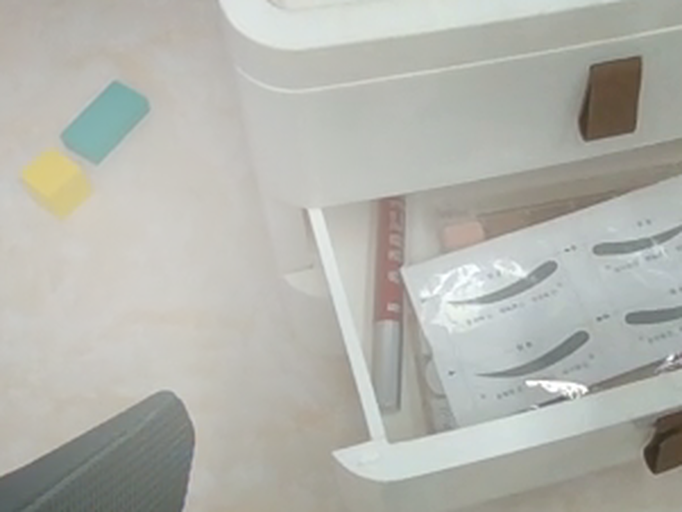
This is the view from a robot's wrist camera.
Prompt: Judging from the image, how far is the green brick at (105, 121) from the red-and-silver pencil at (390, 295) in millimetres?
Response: 250 mm.

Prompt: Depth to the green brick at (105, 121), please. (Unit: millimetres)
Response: 606 mm.

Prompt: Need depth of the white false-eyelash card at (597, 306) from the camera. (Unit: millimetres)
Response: 425 mm.

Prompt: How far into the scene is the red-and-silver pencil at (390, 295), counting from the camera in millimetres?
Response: 441 mm.

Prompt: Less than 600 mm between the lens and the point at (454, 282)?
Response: Yes.

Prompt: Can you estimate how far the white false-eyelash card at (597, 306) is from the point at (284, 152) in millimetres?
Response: 157 mm.

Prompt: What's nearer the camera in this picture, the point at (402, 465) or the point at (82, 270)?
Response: The point at (402, 465).

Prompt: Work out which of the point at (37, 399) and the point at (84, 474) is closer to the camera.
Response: The point at (84, 474).

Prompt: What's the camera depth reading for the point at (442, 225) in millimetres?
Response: 465 mm.

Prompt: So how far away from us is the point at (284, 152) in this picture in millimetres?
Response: 370 mm.

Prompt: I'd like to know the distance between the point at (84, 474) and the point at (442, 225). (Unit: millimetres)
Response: 364 mm.

